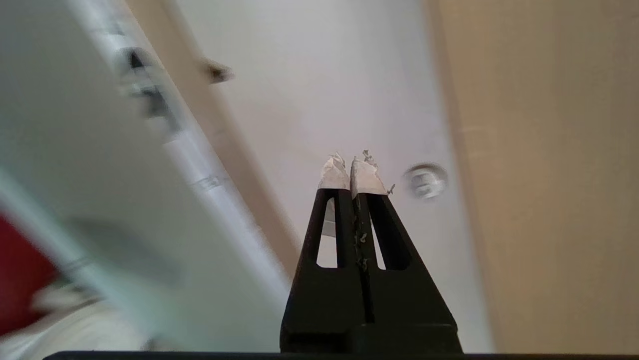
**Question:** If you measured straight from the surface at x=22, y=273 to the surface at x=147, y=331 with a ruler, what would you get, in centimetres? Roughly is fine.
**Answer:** Approximately 26 centimetres

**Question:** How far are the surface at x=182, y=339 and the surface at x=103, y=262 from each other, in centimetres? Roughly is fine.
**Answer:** Approximately 22 centimetres

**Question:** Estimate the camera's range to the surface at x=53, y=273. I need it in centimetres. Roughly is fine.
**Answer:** Approximately 67 centimetres

